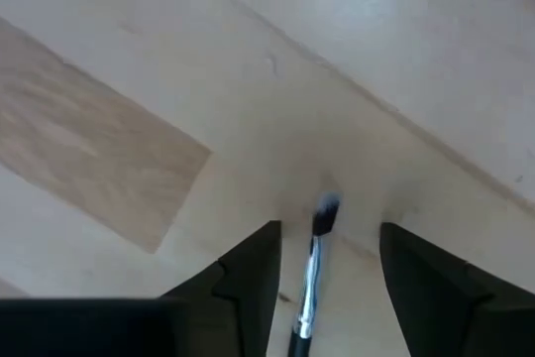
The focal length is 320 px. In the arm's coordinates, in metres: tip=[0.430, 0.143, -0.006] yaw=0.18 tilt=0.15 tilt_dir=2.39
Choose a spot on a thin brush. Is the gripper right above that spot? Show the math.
Thin brush: pixel (316, 255)
Going straight down, the gripper lands at: (332, 233)
Error right in the picture: about -0.006 m
Error up in the picture: about -0.008 m
Picture right, in the arm's axes = (cos(yaw), sin(yaw)) = (cos(0.18), sin(0.18)) = (0.984, 0.179)
Picture up, in the arm's axes = (-sin(yaw), cos(yaw)) = (-0.179, 0.984)
Move = error right * picture right + error up * picture up = -0.006 * (0.984, 0.179) + (-0.008) * (-0.179, 0.984) = (-0.004, -0.009) m
Goal = tip + move = (0.430, 0.143) + (-0.004, -0.009) = (0.426, 0.134) m
Distance to move = sqrt((-0.004)^2 + (-0.009)^2) = 0.010 m
Lined up (within 0.02 m)? 0.010 < 0.02, so yes
